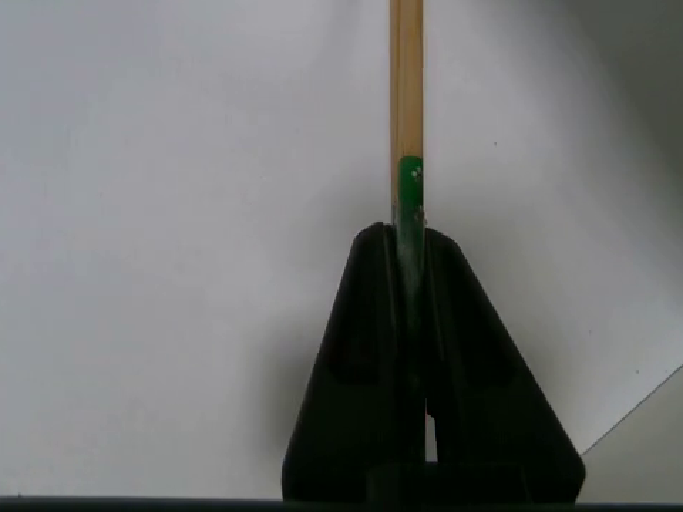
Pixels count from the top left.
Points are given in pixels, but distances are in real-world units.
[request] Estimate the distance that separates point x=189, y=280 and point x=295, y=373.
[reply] ~55 mm
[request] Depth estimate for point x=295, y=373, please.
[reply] ~188 mm
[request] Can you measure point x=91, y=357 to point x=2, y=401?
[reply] ~33 mm
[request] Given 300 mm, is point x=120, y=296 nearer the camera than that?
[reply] Yes
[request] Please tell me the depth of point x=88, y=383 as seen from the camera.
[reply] ~180 mm
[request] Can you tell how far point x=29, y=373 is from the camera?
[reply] ~178 mm
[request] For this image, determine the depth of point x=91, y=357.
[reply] ~181 mm
